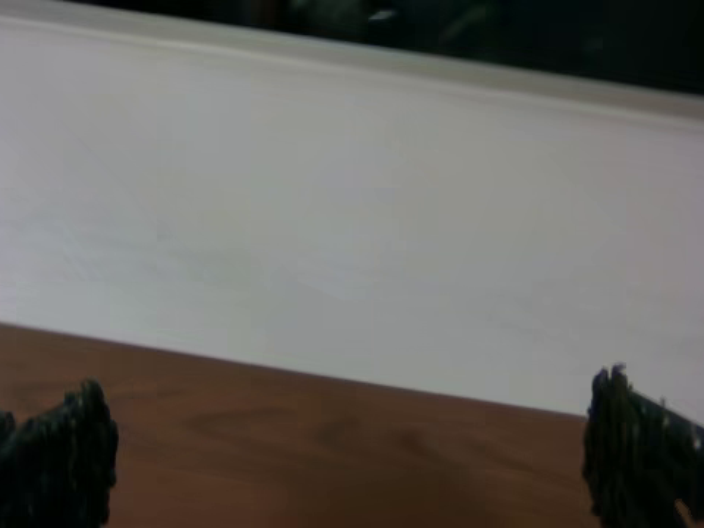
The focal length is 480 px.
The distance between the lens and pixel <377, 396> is 58.0 cm.
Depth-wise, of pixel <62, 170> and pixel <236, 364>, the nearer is pixel <62, 170>.
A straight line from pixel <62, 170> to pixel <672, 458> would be 56.9 cm long.
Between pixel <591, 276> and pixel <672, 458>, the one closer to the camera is pixel <672, 458>.
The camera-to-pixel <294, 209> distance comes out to 51.0 cm.
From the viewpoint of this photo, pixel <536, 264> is 53.2 cm away.
